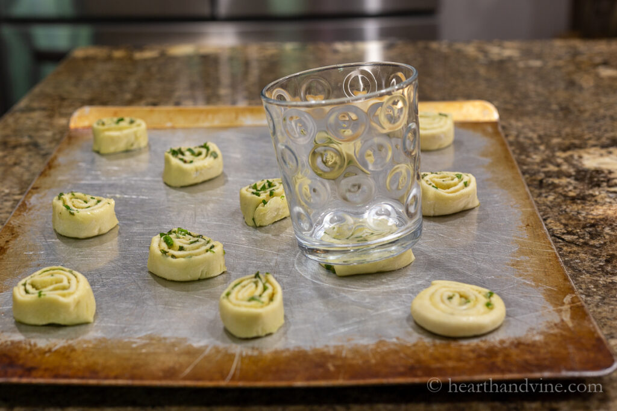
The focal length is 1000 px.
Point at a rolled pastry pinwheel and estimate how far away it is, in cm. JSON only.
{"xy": [457, 309], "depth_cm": 52.7}
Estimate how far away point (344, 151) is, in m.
0.550
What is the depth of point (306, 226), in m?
0.579
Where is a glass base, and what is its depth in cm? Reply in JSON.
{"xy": [361, 250], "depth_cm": 56.8}
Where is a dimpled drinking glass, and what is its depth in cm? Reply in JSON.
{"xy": [350, 158], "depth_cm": 55.1}
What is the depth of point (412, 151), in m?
0.567
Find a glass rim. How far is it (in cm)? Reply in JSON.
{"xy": [340, 98], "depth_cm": 54.2}
